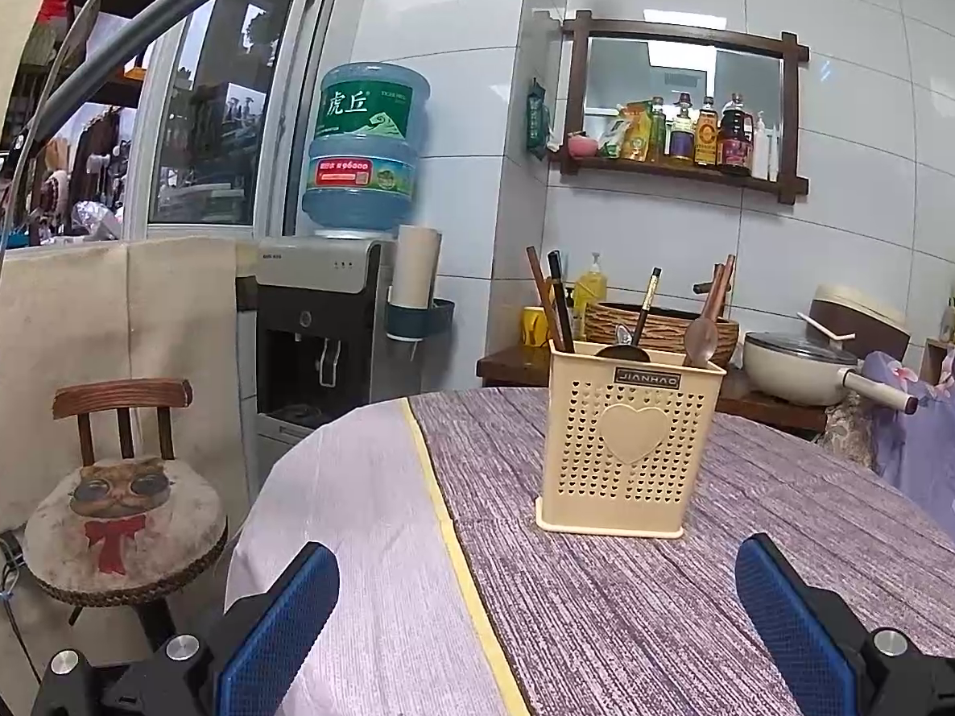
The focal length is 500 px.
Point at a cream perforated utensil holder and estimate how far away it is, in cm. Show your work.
Pixel: (625, 424)
Opposite edges: (546, 434), (702, 450)
Size in the image = √((702 − 546)² + (450 − 434)²) = 157 px
True size ≈ 13.0 cm
Distance = focal length × true size / size in the image = 500 × 13.0 / 157 = 41.4 cm
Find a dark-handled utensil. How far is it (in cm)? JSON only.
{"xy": [625, 352], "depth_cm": 37.5}
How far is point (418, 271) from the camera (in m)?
0.93
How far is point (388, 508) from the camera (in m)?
0.41
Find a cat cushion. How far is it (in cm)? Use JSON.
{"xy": [124, 530], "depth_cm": 42.8}
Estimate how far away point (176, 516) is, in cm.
48.8
